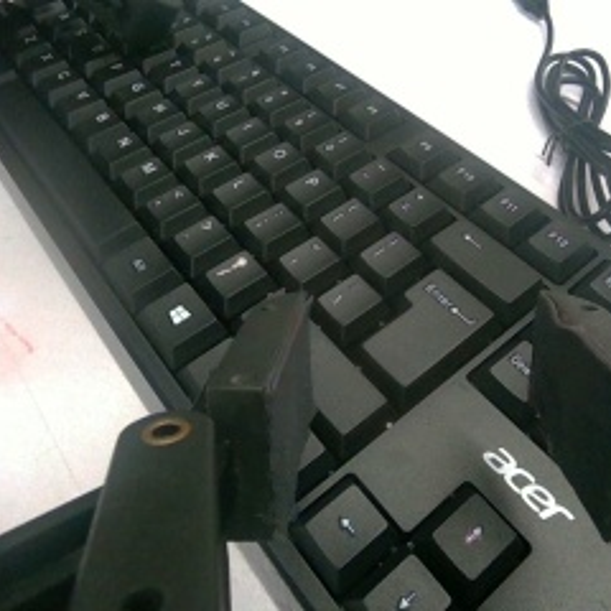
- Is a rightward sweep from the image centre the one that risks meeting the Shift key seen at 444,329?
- yes
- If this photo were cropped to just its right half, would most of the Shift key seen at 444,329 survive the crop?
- yes
